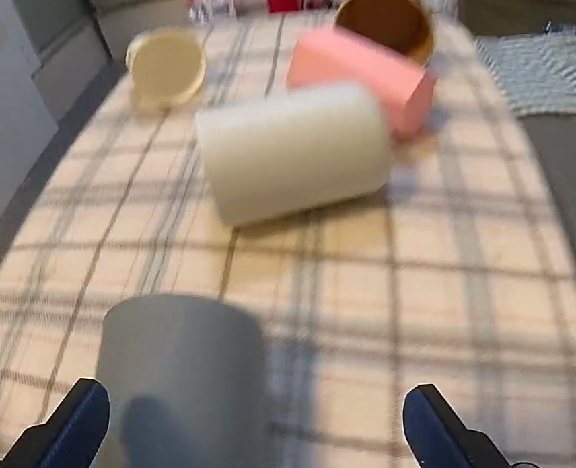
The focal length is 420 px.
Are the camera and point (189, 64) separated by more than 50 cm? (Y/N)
N.

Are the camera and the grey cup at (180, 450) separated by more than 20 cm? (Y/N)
N.

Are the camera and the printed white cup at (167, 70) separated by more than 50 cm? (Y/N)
N.

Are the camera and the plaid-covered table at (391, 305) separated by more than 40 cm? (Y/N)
N.

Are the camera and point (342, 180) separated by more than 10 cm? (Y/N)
Y.

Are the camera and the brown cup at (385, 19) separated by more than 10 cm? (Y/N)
Y.

